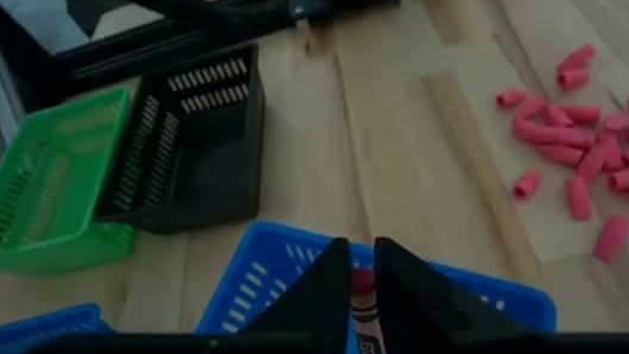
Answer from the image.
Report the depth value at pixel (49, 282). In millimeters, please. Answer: 318 mm.
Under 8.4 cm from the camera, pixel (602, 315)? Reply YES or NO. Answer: NO.
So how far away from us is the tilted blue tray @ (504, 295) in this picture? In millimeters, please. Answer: 162 mm.
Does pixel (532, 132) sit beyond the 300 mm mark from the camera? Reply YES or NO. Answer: NO.
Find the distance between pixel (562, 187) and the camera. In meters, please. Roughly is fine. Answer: 0.24 m.
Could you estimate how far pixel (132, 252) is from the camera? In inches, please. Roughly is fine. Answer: 12 in.
